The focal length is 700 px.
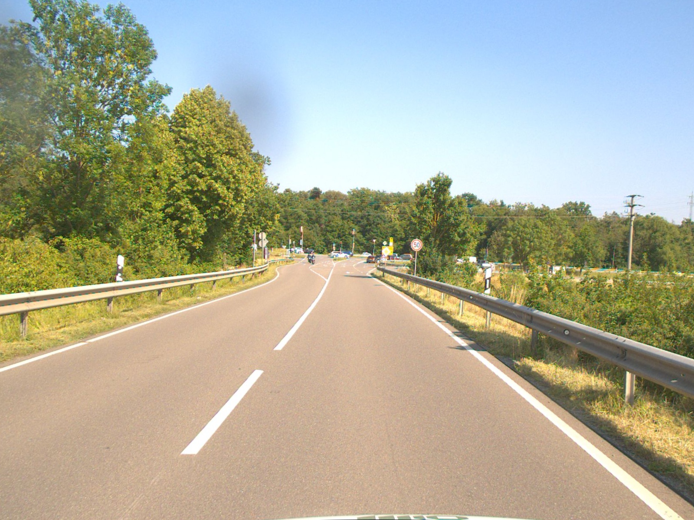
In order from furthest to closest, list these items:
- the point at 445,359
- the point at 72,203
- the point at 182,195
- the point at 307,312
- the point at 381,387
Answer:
the point at 182,195 → the point at 72,203 → the point at 307,312 → the point at 445,359 → the point at 381,387

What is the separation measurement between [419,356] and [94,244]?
51.2 ft

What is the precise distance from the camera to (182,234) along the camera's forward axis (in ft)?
116

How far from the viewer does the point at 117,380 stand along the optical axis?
8.59 metres

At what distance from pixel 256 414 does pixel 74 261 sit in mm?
17215

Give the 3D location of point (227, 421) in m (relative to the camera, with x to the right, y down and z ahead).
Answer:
(-1.10, 1.42, 6.52)

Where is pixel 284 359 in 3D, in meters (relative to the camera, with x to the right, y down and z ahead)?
(-0.92, 1.39, 10.35)

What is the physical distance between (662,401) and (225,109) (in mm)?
33423

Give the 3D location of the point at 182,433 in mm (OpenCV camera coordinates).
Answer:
(-1414, 1422, 6103)

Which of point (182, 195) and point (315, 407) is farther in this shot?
point (182, 195)

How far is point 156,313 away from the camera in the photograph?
57.4ft

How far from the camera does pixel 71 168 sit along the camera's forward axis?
22.9m

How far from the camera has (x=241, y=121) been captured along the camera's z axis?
3879 cm

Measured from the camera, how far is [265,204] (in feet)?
172

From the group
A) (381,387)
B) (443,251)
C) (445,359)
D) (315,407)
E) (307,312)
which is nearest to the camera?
(315,407)

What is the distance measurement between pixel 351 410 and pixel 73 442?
101 inches

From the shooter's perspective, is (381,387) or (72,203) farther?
(72,203)

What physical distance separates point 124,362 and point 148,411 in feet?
11.0

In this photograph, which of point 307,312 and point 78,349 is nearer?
point 78,349

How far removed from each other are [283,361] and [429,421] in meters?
4.05

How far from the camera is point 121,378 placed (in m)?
8.70

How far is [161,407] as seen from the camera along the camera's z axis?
276 inches

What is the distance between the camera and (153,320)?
634 inches
